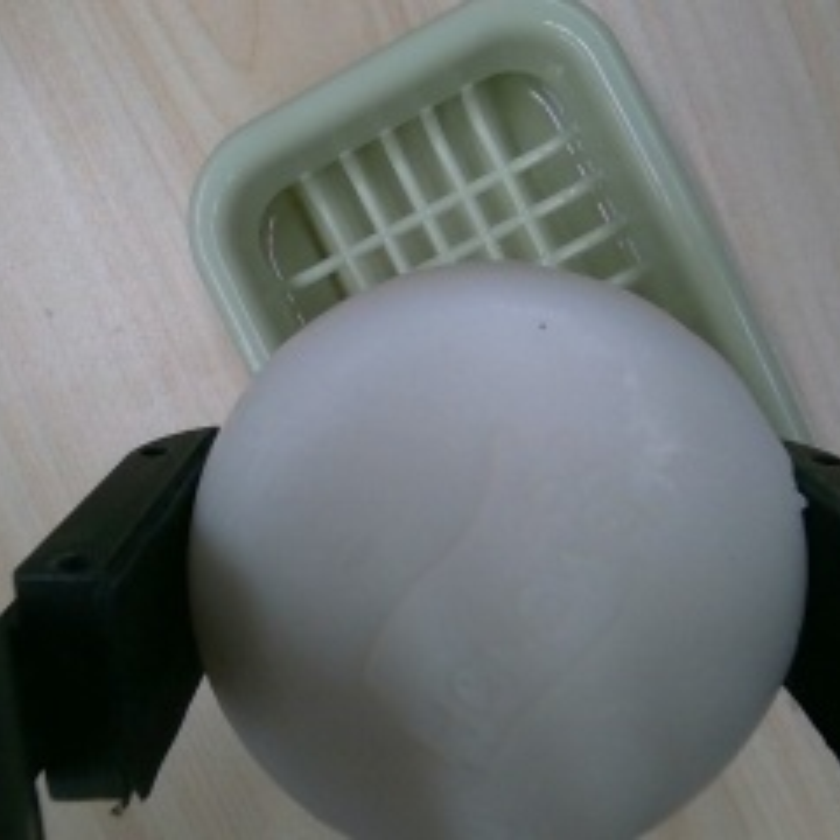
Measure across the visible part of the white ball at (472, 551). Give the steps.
Physical size ≈ 6.2 cm
Endpoints: (194, 551), (803, 551)
Size in pixels = 803 − 194 = 609 px
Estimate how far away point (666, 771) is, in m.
0.071
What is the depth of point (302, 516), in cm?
7.3
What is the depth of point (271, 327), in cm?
13.9
